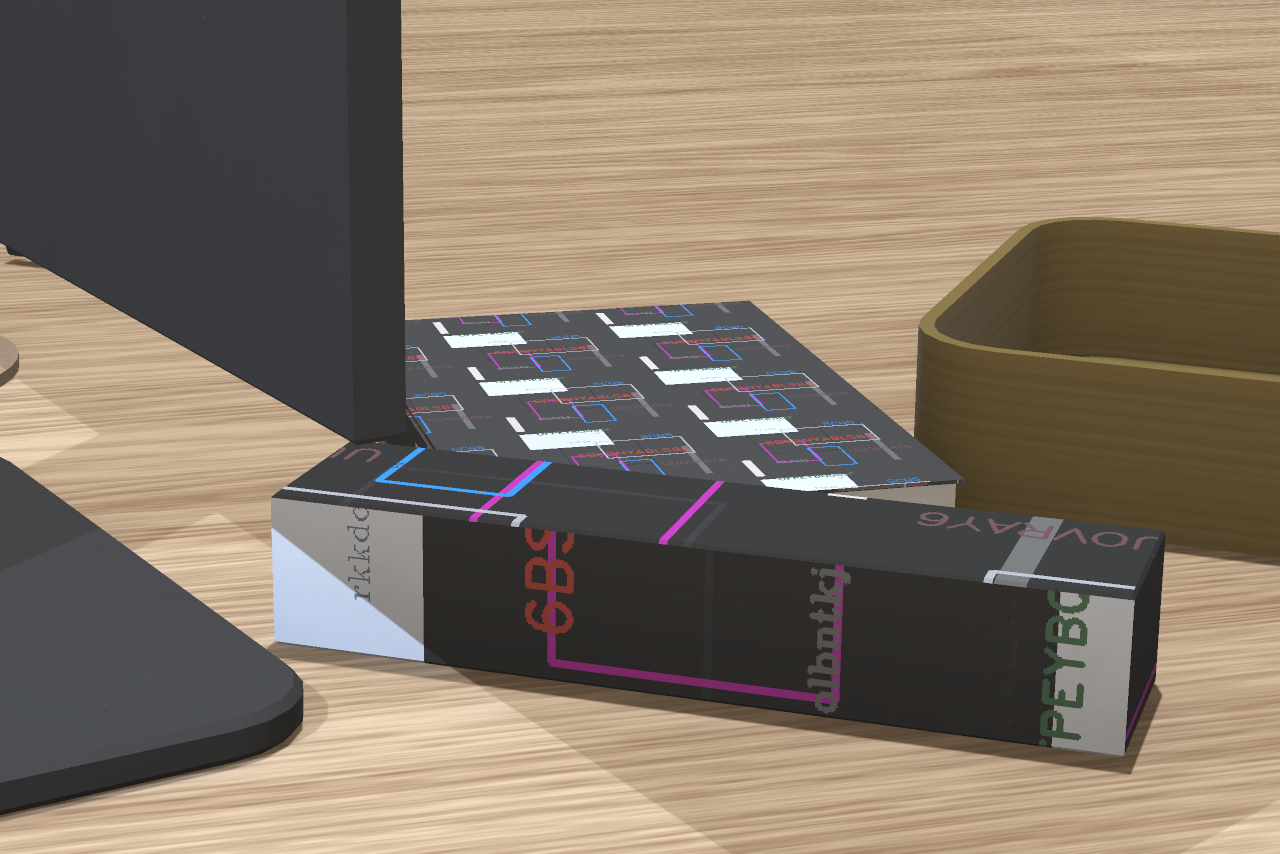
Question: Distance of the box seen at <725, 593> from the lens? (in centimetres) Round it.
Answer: 64

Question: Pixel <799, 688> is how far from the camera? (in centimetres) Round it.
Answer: 64

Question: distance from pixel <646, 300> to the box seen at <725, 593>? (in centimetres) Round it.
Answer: 36

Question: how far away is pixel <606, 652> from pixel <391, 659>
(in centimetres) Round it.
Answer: 5

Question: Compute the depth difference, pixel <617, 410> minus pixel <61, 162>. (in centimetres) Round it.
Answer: 33

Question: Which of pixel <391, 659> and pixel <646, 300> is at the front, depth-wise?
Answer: pixel <391, 659>

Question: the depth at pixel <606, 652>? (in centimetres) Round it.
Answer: 65

